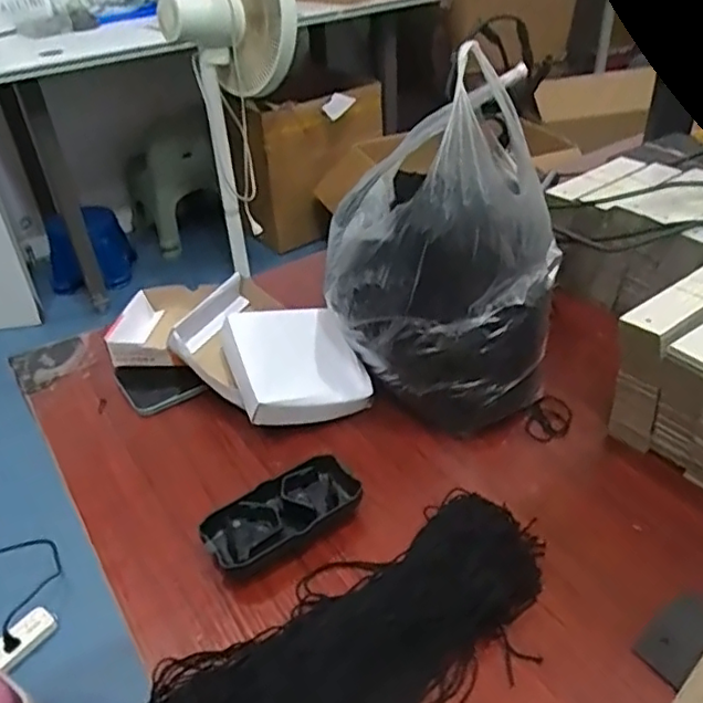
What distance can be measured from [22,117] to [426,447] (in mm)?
1721

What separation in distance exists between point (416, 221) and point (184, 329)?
23.6cm

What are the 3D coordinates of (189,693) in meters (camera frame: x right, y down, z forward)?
(-0.090, 0.190, 0.370)

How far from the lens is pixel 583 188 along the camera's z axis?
66.5 centimetres

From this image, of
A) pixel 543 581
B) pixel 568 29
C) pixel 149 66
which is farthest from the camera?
pixel 568 29

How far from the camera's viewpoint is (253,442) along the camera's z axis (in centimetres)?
54.0

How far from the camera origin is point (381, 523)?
48.9 cm

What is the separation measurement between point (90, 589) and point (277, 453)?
2.939 feet

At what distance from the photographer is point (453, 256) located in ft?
1.491

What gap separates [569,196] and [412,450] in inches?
12.22

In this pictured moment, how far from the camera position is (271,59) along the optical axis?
1517mm

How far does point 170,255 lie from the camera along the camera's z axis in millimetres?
2349

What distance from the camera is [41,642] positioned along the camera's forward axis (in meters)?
1.188

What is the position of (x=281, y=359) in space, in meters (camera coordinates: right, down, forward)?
(-0.057, 0.007, 0.537)

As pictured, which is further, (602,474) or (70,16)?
(70,16)

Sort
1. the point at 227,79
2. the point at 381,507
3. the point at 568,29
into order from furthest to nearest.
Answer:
the point at 568,29 → the point at 227,79 → the point at 381,507

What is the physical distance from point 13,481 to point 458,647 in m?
1.302

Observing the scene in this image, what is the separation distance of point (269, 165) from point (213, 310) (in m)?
1.655

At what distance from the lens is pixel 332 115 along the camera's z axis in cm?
213.9

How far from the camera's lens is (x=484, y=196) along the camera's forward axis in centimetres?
44.4

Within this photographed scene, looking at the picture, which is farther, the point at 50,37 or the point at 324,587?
the point at 50,37

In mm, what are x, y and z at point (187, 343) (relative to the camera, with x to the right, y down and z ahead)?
(-142, -7, 575)

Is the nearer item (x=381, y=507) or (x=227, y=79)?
(x=381, y=507)
